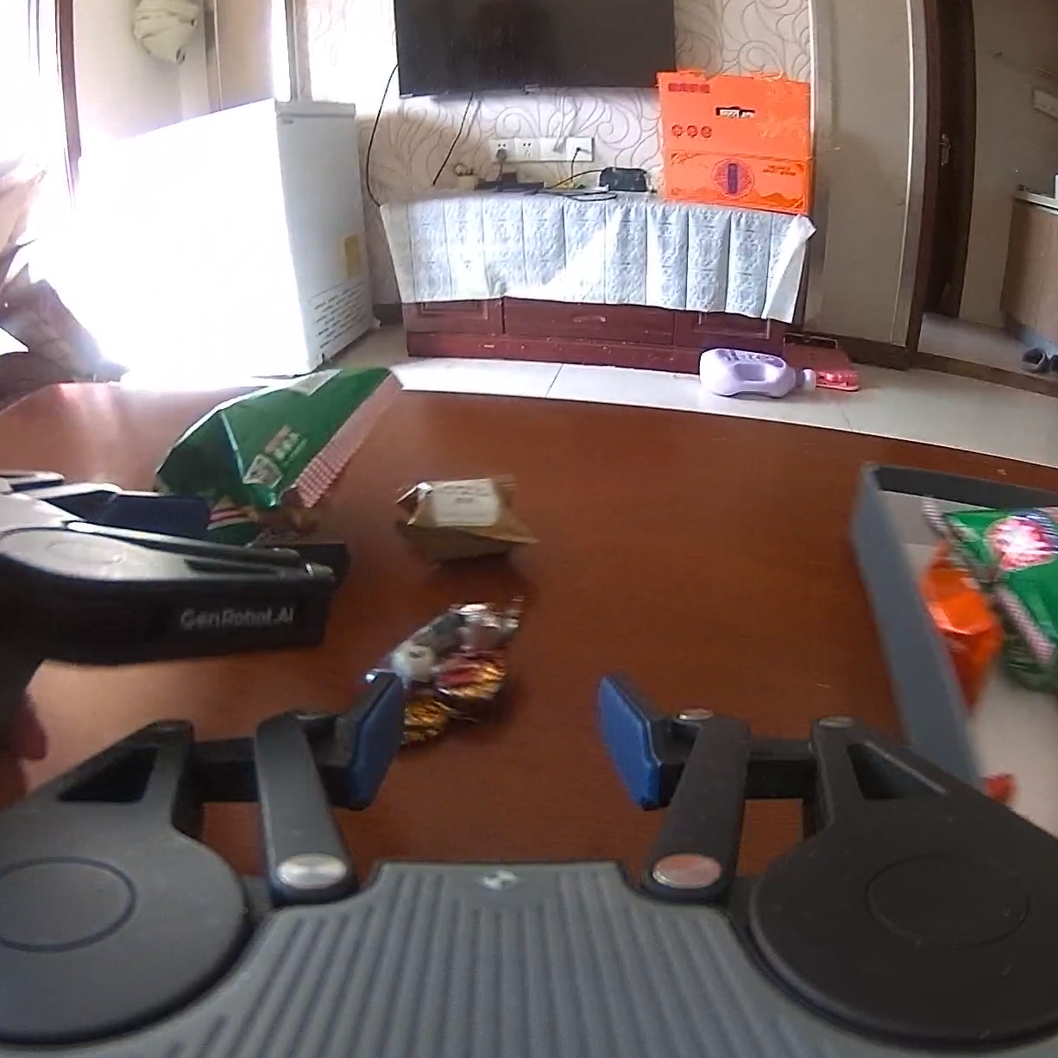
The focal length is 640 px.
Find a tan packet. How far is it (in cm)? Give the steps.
Pixel: (455, 519)
Opposite edges: (399, 526), (513, 511)
Size in pixels = √((513 - 399)² + (526 - 511)²) = 115 px
True size ≈ 5.1 cm
Depth = focal length × true size / size in pixels = 640 × 5.1 / 115 = 28.4 cm
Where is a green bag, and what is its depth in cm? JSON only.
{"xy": [267, 450], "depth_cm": 25.5}
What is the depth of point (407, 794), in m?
0.189
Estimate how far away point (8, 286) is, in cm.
84.1
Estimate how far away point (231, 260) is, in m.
1.677
